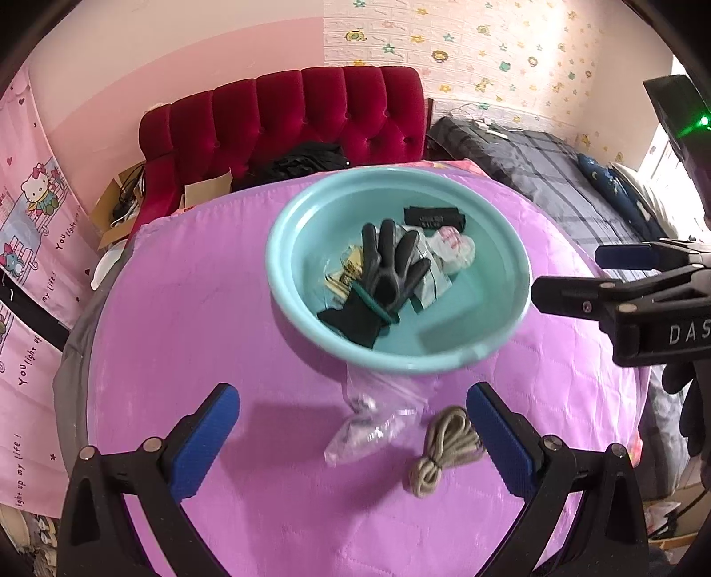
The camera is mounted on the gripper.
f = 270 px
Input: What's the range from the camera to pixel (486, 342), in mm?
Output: approx. 196 mm
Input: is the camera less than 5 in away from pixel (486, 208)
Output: no
